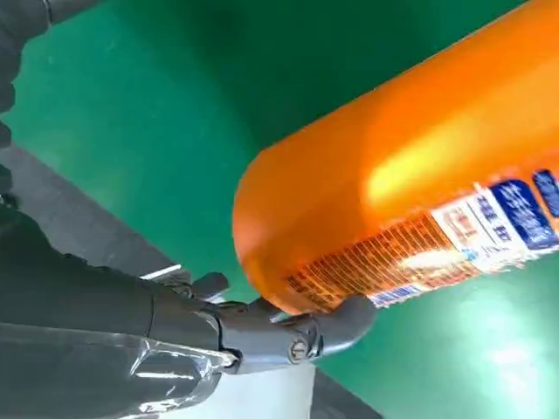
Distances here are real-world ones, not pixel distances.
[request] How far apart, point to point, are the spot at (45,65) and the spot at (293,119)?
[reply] Somewhere around 131 millimetres.
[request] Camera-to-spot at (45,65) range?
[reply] The camera is 192 millimetres from the spot at (45,65).
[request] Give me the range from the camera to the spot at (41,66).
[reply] About 192 millimetres from the camera.
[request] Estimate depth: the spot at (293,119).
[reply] The spot at (293,119) sits about 189 millimetres away.
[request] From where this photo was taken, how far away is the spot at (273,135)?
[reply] Maybe 198 millimetres.
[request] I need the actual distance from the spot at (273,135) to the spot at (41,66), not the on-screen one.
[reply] Roughly 126 millimetres.
